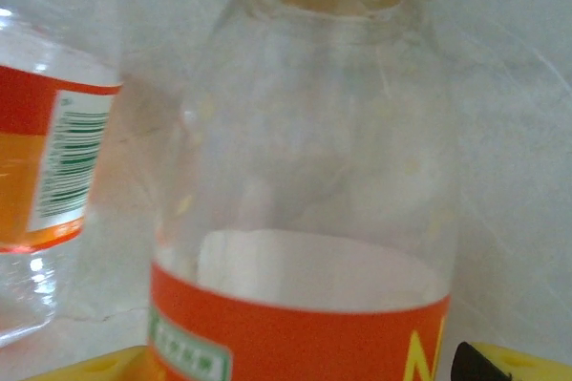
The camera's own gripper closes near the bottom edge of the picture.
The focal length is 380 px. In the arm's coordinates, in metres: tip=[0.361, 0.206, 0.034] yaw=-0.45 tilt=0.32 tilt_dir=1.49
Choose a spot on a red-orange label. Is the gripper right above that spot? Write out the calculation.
Red-orange label: pixel (53, 118)
Where the gripper would land: (314, 328)
Gap right in the image ≈ -0.047 m
Gap up in the image ≈ 0.058 m
Image right, in the arm's axes = (cos(yaw), sin(yaw)) = (cos(-0.45), sin(-0.45)) = (0.900, -0.435)
Image up, in the arm's axes = (-sin(yaw), cos(yaw)) = (0.435, 0.900)
Move = gap right * image right + gap up * image up = -0.047 * (0.900, -0.435) + 0.058 * (0.435, 0.900) = (-0.017, 0.073) m
New position = tip + move = (0.361, 0.206) + (-0.017, 0.073) = (0.344, 0.279) m
Distance to move = sqrt((-0.017)^2 + 0.073^2) = 0.075 m
Lined up (within 0.02 m)? 0.075 >= 0.02, so no
